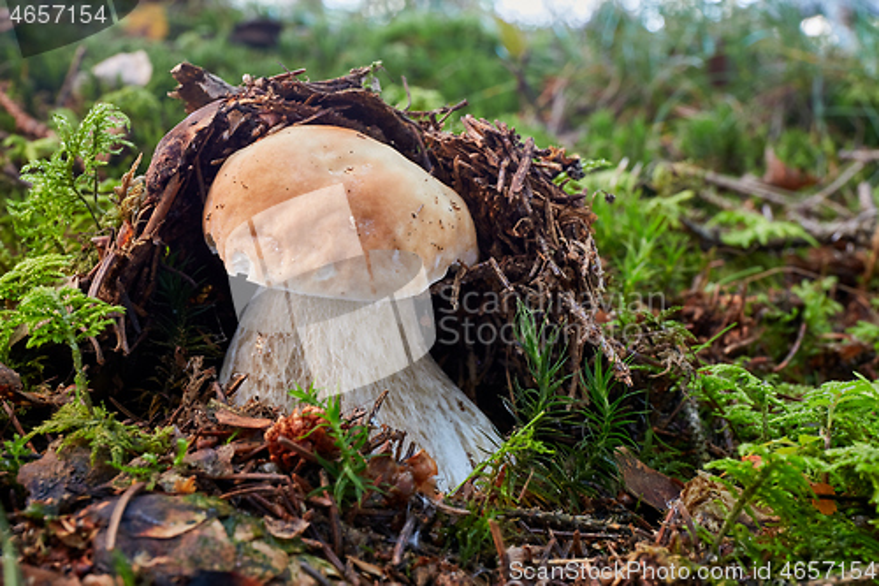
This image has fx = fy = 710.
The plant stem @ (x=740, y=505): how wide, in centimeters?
0.2 centimeters.
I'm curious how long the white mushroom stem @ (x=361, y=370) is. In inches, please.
3.1 inches.
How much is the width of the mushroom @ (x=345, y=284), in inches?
3.0 inches.
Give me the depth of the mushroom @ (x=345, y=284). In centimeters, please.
17.3 centimeters.
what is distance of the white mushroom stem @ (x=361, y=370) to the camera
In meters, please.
0.197 meters.
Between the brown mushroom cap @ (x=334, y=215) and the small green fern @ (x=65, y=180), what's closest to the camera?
The brown mushroom cap.
